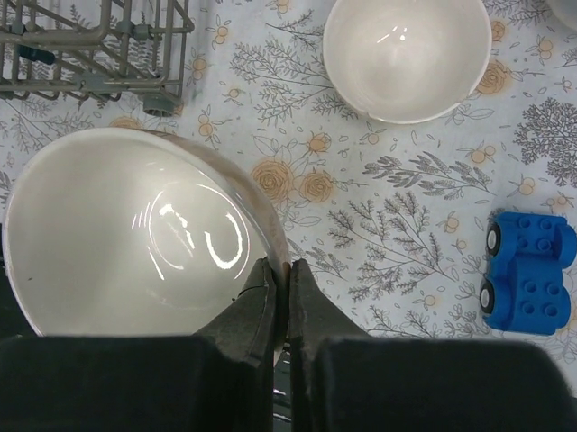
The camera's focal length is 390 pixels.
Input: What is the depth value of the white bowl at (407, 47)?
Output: Maybe 330 mm.
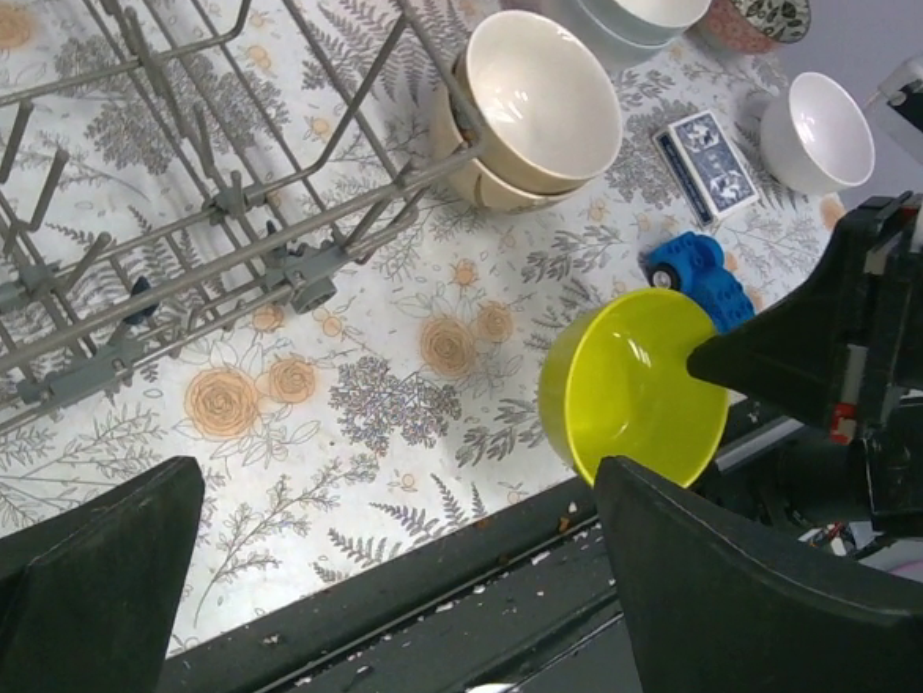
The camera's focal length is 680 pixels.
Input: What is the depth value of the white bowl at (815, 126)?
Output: Maybe 616 mm.
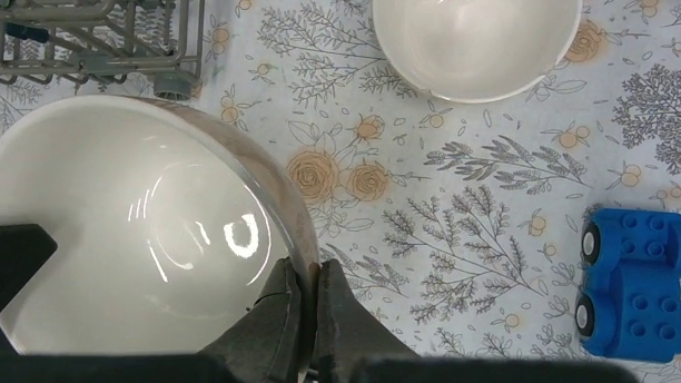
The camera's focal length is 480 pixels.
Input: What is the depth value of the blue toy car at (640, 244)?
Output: Maybe 301 mm.
